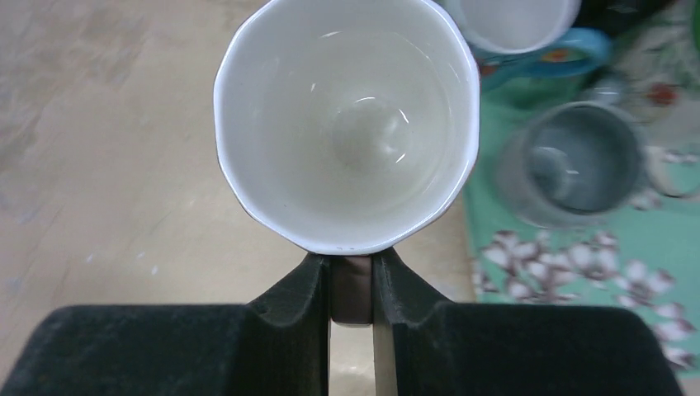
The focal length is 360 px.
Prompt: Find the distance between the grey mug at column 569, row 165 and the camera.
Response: 27.4 cm

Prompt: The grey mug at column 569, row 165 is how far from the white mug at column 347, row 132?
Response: 21.1 cm

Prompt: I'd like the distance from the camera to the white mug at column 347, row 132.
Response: 14.7 cm

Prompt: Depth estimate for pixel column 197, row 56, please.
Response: 37.1 cm

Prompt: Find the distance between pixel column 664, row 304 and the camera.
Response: 30.9 cm

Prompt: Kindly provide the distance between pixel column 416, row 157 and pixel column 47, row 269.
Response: 41.4 cm

